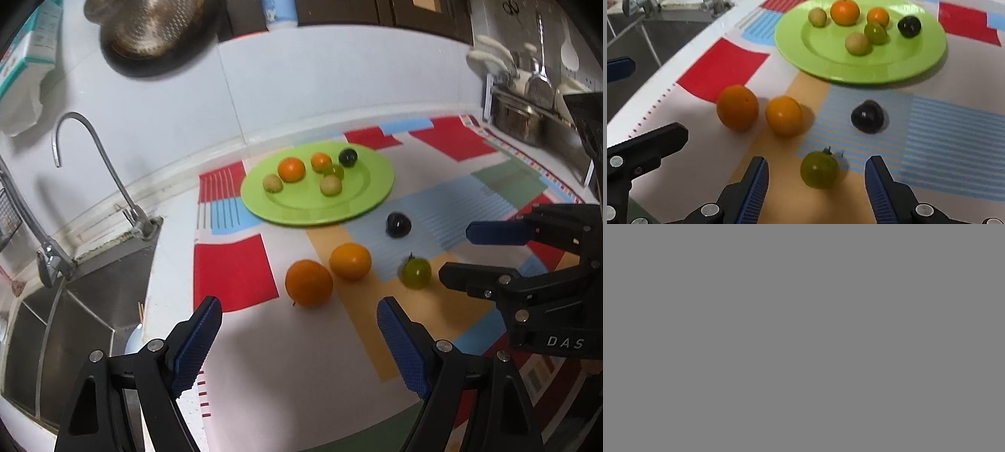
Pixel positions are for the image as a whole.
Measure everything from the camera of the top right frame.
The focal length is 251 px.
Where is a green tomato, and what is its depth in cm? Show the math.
Position in the image: (818, 169)
Opposite edges: (800, 176), (839, 164)
Span in the image = √((839 - 800)² + (176 - 164)²) = 41 px
Physical span ≈ 2.9 cm
Distance from the camera = focal length × physical span / span in the image = 251 × 2.9 / 41 = 17.8 cm
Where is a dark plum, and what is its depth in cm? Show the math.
Position in the image: (868, 116)
Opposite edges: (857, 106), (881, 130)
Span in the image = √((881 - 857)² + (130 - 106)²) = 34 px
Physical span ≈ 2.9 cm
Distance from the camera = focal length × physical span / span in the image = 251 × 2.9 / 34 = 21.4 cm
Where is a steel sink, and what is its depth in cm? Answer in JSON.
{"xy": [622, 43], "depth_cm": 45.7}
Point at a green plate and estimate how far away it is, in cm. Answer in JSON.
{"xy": [918, 63], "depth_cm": 24.5}
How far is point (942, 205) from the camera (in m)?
0.156
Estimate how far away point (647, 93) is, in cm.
27.7
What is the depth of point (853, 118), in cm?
20.6
